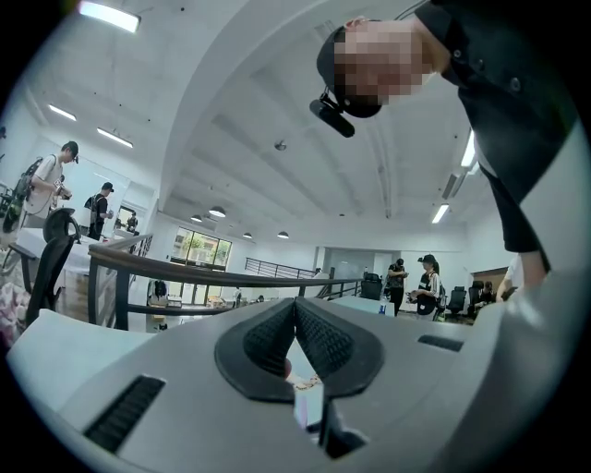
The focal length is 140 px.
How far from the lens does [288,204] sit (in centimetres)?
597.8

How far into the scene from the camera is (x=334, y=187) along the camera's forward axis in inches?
164.52

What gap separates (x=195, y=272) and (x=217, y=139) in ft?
11.97

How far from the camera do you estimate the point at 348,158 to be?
2.87 meters

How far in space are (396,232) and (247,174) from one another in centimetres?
590.1

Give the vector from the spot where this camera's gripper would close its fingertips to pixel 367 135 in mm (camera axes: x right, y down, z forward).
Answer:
(1236, -1714, 1801)

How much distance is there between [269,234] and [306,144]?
5356mm

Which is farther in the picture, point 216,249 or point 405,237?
point 216,249

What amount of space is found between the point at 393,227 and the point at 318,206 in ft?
10.49

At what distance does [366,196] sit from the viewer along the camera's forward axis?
4.24 m

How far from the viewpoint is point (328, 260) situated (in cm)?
668.5

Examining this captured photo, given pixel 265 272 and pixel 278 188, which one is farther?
pixel 265 272

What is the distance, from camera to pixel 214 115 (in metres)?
2.15

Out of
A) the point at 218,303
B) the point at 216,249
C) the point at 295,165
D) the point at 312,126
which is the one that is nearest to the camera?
the point at 312,126

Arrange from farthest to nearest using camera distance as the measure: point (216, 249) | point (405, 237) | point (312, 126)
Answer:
point (216, 249) → point (405, 237) → point (312, 126)

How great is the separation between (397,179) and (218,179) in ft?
18.92

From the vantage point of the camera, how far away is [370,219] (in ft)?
17.74

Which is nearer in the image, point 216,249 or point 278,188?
point 278,188

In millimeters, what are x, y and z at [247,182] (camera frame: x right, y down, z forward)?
(-1676, -1830, 4711)

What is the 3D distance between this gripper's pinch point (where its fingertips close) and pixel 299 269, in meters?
6.60

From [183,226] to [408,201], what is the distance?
9.69 metres

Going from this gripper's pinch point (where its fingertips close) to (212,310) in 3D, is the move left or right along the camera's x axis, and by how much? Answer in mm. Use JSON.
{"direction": "left", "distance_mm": 514}

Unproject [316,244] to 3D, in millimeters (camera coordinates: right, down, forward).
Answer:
(1022, 526, 6463)

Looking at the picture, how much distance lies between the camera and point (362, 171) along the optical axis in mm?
3167

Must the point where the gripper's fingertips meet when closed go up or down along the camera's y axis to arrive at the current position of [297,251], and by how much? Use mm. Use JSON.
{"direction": "down", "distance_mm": 867}

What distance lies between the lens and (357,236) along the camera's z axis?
5601 mm

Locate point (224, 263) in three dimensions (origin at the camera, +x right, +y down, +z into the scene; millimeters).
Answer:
(-3828, 1685, 7095)
